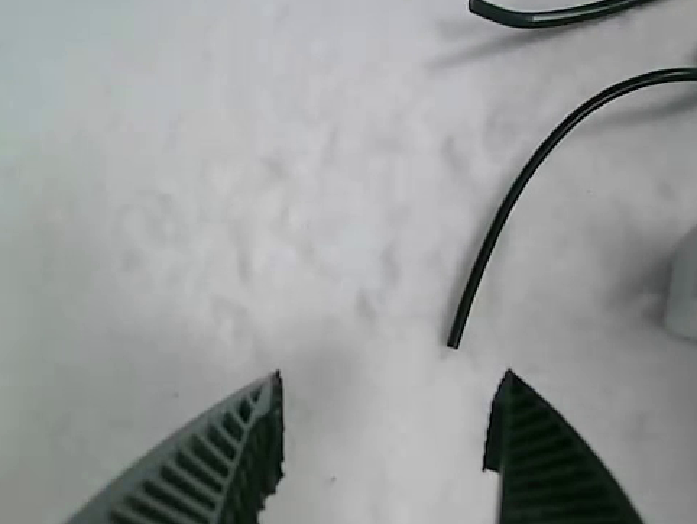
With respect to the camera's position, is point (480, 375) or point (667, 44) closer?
point (480, 375)

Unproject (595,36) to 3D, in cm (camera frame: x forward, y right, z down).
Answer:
(19.0, 6.9, -6.3)

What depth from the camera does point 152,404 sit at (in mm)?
170

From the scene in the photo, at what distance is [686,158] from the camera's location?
6.97 inches

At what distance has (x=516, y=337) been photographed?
0.548 ft

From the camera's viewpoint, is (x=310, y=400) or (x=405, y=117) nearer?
(x=310, y=400)

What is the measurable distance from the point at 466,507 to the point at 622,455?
38 millimetres

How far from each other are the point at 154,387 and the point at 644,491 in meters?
0.12

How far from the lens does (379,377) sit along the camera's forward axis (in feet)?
0.55

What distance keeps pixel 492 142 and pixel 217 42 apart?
3.51 inches

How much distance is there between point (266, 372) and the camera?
16.9cm

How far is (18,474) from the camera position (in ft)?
0.55

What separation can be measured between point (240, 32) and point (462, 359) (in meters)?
0.12

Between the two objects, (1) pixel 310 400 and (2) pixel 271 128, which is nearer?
(1) pixel 310 400

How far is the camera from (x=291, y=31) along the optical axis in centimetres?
20.1

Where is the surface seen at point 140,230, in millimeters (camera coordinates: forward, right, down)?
(186, -60, -9)

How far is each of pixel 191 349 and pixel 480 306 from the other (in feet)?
0.25

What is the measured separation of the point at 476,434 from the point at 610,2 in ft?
0.41

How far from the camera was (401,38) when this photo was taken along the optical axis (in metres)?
0.20

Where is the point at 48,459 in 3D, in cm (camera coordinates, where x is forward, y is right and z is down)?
(16.8, -7.9, 5.2)

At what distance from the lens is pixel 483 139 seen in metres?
0.18
